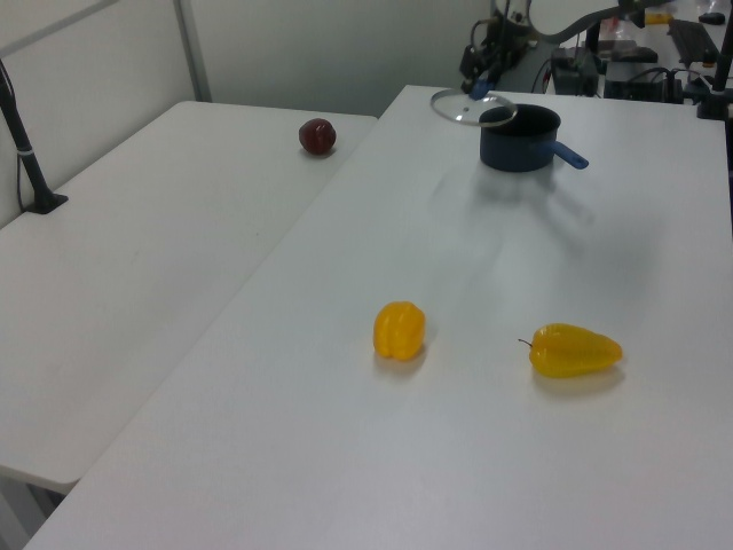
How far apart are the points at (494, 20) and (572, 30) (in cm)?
21.1
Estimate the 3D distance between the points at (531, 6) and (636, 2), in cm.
15.1
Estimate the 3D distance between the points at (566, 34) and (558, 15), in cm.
3.4
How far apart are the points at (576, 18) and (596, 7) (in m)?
0.03
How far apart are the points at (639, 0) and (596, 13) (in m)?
0.06
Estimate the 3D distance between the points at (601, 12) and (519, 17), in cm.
19.6
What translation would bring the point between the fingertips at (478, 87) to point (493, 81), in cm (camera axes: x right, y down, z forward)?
2.9, -1.1, 0.0
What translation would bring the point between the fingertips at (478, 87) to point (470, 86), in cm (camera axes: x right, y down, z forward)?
-2.1, 0.7, -3.4
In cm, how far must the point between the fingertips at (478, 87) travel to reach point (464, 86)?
4.2
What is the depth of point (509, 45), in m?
1.22
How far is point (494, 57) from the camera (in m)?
1.26
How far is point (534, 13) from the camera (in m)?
1.05
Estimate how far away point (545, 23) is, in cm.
104.0
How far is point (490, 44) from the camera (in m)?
1.23
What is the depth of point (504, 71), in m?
1.32
